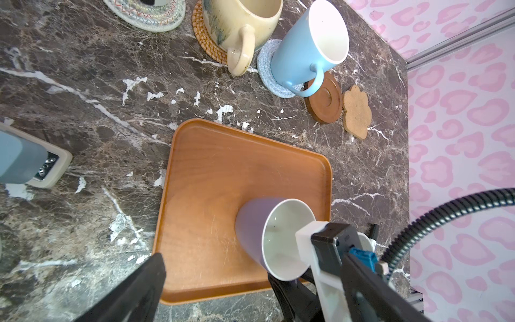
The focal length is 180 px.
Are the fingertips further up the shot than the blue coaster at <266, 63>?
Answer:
no
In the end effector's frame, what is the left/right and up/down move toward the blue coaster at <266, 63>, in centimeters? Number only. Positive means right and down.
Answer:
[3.2, -8.8]
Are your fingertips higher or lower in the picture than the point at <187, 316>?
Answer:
higher
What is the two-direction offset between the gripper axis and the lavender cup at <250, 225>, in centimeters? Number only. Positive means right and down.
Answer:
[0.2, 8.7]
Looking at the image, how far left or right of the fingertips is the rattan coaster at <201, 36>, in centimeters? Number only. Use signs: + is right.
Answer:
-7.1
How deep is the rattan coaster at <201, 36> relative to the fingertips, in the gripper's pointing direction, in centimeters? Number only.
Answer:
26.1
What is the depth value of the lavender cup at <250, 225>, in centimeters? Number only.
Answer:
23.3
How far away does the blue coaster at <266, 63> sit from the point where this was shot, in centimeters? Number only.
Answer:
32.4
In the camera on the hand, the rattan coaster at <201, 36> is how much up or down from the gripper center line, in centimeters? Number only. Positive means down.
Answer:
-12.3
